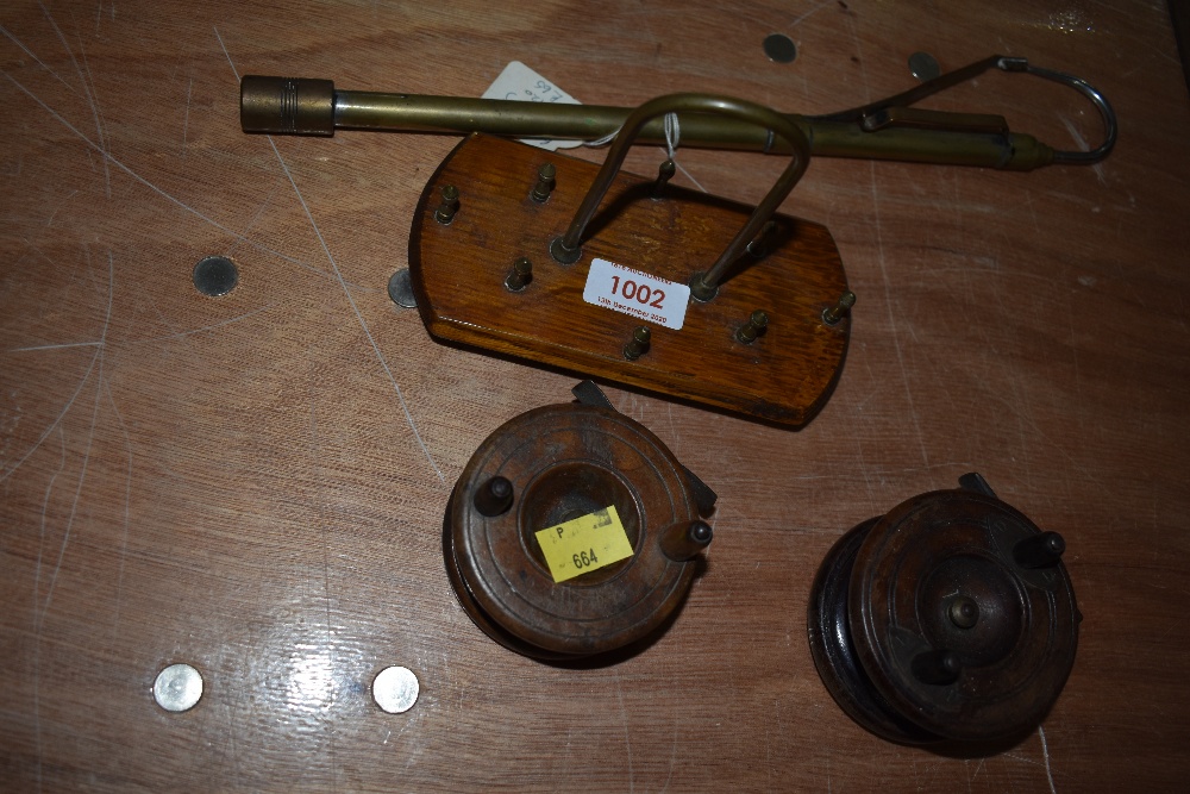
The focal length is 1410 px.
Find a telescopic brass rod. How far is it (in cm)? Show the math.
Position in the image: (699, 127)
Edges: (240, 110), (1115, 133)
Span in the image = sqrt((1115 - 240)^2 + (133 - 110)^2) = 875 px
True span: about 37.9 cm
Depth = focal length * true span / span in the image = 1410 * 37.9 / 875 = 61.1 cm
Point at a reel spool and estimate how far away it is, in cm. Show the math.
Position in the image: (559, 495)
Edges: (469, 614), (671, 452)
Span in the image = sqrt((671 - 469)^2 + (614 - 452)^2) = 259 px
True span: about 9.5 cm
Depth = focal length * true span / span in the image = 1410 * 9.5 / 259 = 51.7 cm
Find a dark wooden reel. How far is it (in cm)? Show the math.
Position in the image: (945, 620)
Edges: (812, 646), (1073, 594)
Span in the image = sqrt((1073 - 812)^2 + (646 - 594)^2) = 266 px
True span: about 10.2 cm
Depth = focal length * true span / span in the image = 1410 * 10.2 / 266 = 54.1 cm
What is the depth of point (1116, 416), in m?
0.65
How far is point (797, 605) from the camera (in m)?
0.58
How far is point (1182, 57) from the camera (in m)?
0.74
